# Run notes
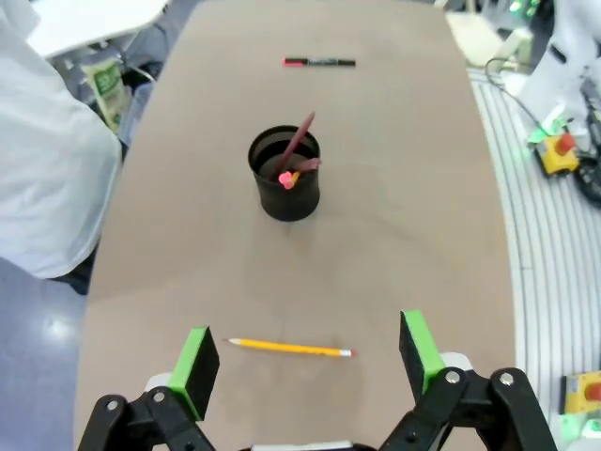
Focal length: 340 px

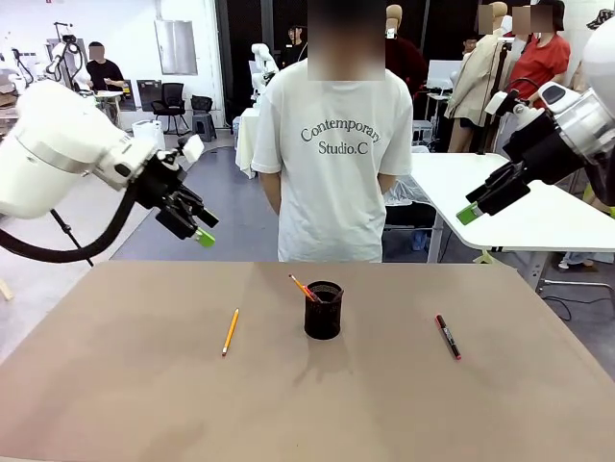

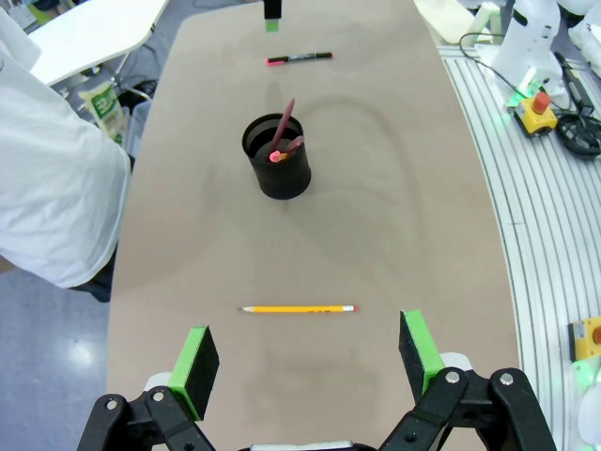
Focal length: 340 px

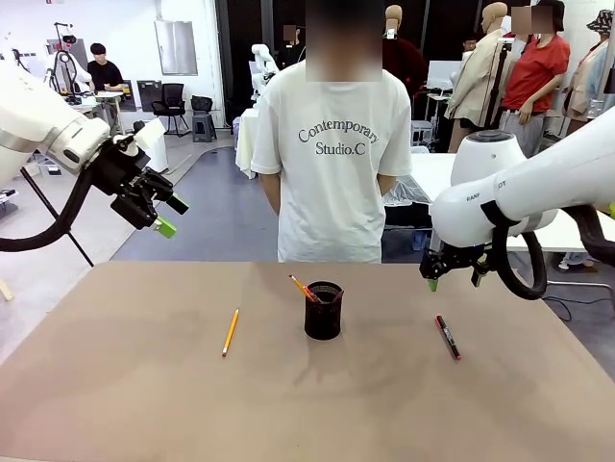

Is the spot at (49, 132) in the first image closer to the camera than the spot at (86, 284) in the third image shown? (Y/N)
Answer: Y.
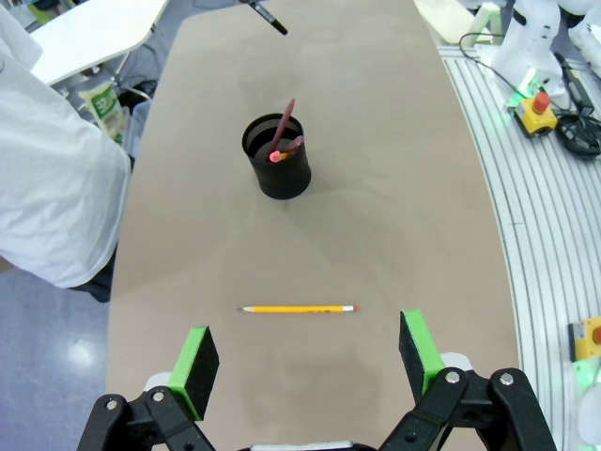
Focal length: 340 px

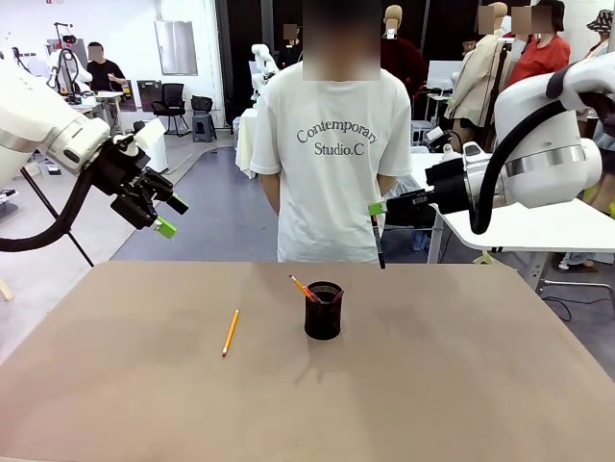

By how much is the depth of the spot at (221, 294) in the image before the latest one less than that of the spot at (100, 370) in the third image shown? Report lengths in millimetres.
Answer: 924 mm.
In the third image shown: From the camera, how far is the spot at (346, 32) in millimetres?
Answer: 644 mm.
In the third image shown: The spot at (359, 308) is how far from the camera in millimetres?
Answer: 437 mm.
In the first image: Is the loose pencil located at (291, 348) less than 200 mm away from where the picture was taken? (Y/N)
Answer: N.
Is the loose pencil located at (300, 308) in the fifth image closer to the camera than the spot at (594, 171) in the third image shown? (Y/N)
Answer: Y.
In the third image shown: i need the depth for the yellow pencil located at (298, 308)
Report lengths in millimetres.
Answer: 443 mm.
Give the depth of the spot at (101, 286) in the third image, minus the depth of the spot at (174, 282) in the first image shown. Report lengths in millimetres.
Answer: 265 mm.
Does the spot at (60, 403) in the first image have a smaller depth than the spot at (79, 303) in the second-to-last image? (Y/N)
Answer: Y.
